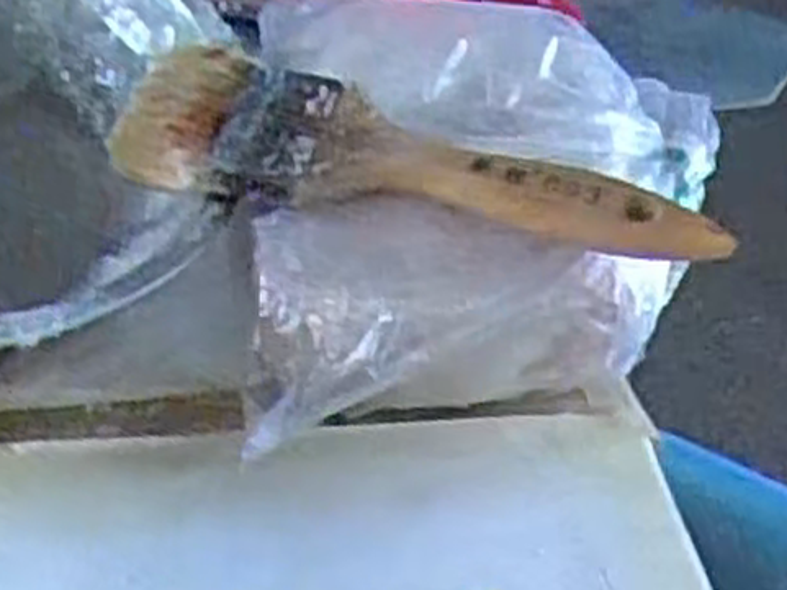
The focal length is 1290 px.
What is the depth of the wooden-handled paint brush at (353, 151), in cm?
36.9
